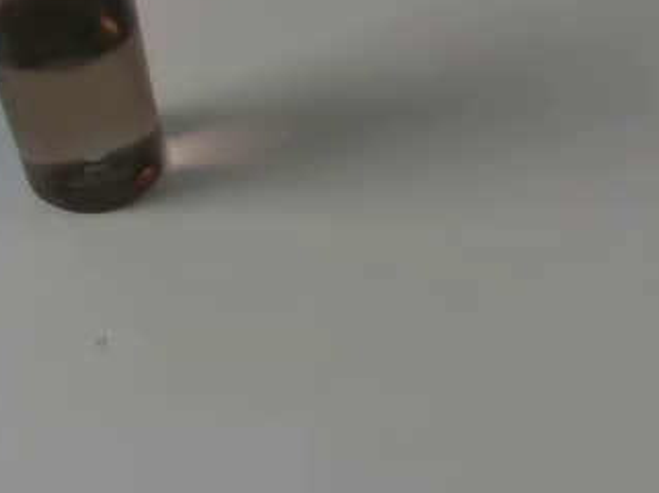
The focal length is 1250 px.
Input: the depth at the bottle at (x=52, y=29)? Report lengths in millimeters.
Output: The bottle at (x=52, y=29) sits about 452 mm away.
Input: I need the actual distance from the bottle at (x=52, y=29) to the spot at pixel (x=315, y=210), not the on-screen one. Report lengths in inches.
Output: About 4.8 in apart.
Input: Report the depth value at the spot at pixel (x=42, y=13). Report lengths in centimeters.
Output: About 44.7 cm.
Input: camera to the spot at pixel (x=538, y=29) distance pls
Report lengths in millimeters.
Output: Roughly 575 mm.
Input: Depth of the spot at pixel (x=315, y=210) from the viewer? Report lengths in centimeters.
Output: It's roughly 49.6 cm from the lens.
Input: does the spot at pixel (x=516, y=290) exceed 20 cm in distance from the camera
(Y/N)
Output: Y
